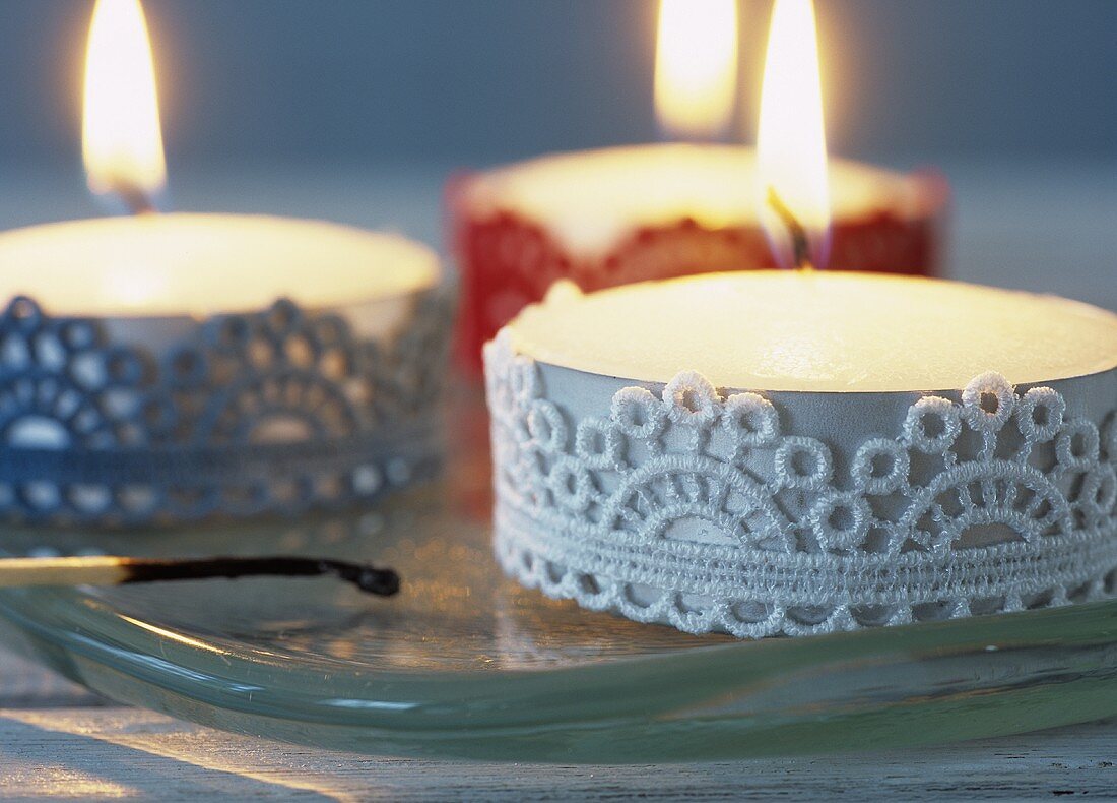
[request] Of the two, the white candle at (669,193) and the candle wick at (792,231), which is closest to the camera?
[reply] The candle wick
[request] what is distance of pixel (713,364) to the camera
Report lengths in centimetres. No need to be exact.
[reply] Around 13 centimeters
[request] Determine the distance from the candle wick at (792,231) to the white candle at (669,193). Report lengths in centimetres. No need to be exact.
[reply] Around 4 centimeters
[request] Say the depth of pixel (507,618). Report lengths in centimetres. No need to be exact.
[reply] Around 14 centimeters
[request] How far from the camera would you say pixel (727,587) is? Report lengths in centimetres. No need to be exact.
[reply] Around 13 centimeters
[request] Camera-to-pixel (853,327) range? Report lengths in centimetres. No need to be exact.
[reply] Around 13 centimeters
